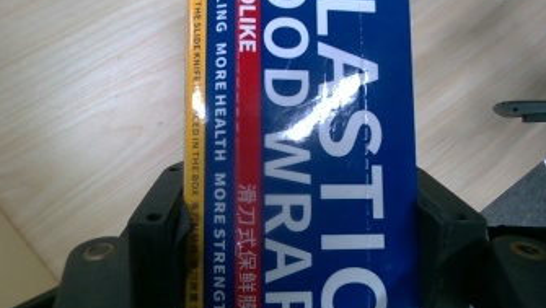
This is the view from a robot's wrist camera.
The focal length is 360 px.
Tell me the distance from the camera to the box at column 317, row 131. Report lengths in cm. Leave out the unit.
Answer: 8.4
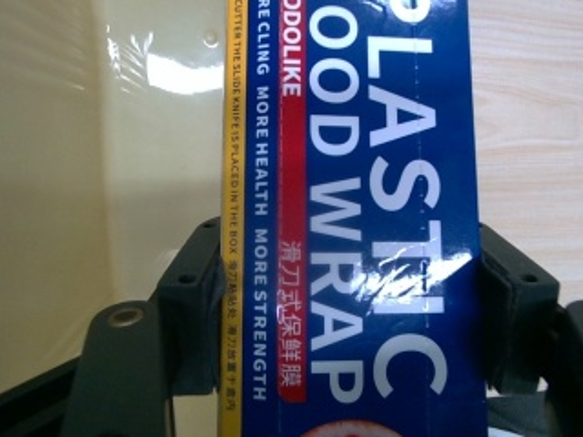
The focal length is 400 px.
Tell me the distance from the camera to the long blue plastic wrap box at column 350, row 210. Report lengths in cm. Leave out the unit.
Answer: 8.2
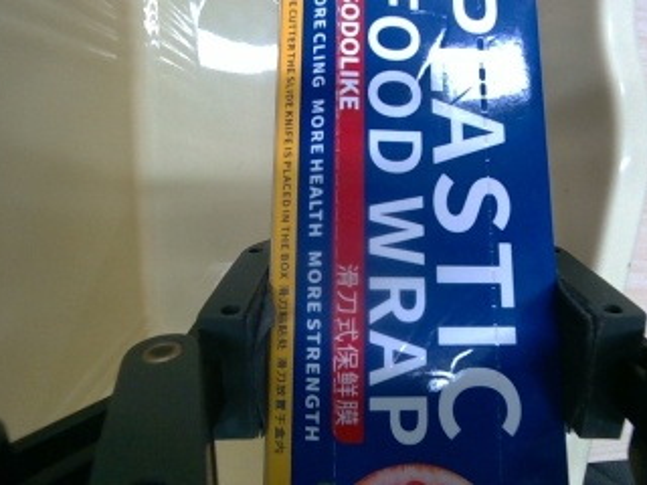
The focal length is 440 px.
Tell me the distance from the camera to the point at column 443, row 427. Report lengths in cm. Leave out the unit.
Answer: 7.4
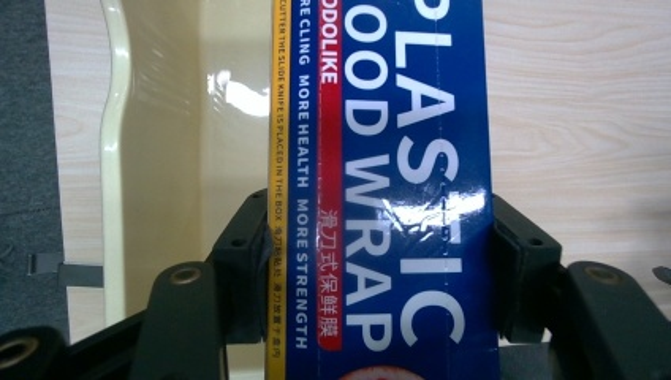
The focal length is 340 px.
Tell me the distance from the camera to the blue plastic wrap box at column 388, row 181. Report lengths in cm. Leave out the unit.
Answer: 8.3
